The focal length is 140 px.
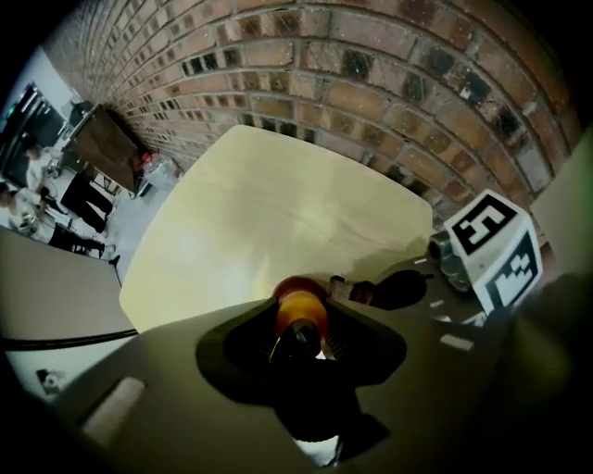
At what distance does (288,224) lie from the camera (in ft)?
0.828

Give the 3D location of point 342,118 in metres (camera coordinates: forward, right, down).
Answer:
(0.232, 0.088, -0.232)

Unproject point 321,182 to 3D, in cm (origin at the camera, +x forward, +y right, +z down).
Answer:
(28.3, 4.7, -10.5)

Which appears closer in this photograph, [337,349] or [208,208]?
[337,349]

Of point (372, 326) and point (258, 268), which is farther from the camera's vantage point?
point (258, 268)

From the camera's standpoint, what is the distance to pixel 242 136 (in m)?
0.326

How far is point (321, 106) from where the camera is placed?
0.223m

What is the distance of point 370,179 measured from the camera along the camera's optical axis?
0.961 feet

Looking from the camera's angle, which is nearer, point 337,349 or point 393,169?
point 337,349

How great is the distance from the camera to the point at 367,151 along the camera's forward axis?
272 mm

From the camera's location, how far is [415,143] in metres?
0.195

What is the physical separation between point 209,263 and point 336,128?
1.229ft

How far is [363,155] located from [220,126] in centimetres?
47.8

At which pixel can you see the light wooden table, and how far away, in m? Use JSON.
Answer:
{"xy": [270, 214], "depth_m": 0.257}

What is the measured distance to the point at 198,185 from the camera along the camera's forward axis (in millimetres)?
275

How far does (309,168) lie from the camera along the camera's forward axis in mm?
294

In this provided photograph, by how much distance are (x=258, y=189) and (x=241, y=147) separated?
0.492ft

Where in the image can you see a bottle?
(299,313)

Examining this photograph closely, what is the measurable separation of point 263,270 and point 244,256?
4.3 centimetres
